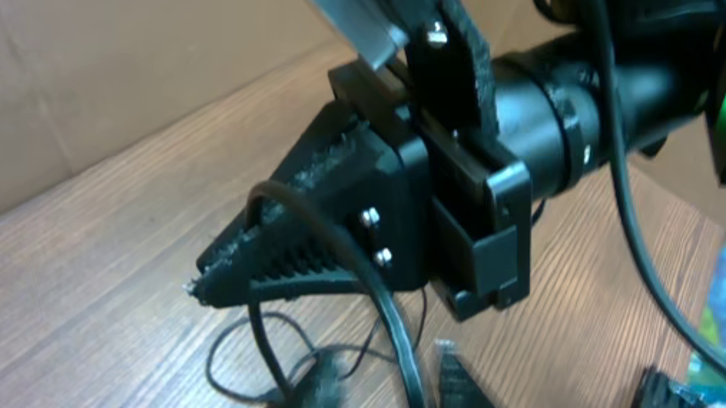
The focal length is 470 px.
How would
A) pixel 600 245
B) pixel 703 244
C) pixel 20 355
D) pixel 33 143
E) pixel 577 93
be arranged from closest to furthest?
1. pixel 577 93
2. pixel 20 355
3. pixel 33 143
4. pixel 600 245
5. pixel 703 244

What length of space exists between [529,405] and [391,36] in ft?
1.875

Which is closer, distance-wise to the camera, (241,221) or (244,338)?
(241,221)

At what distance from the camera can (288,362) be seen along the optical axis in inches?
21.18

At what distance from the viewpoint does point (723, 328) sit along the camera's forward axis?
972mm

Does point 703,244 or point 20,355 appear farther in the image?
point 703,244

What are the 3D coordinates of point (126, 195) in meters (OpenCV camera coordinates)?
(-0.303, -0.011, 0.618)

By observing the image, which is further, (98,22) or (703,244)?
(703,244)

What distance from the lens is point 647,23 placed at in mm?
145

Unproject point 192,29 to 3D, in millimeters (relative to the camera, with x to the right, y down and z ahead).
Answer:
(-220, -227, 620)

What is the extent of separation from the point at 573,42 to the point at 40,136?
0.583 meters

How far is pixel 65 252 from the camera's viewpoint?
21.99 inches

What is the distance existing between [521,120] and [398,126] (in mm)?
43

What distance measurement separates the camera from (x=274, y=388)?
0.511 m

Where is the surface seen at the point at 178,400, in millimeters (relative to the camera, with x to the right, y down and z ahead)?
(-192, 204, 494)

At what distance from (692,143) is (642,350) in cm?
40.3

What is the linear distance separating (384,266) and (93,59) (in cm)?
52.0

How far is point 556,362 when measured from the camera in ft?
1.990

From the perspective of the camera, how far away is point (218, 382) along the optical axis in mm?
511

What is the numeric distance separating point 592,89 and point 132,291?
1.770ft

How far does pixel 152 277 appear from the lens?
1.849 feet

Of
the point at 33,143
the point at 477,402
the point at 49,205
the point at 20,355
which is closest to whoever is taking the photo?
the point at 477,402

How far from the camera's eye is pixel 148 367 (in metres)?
0.506
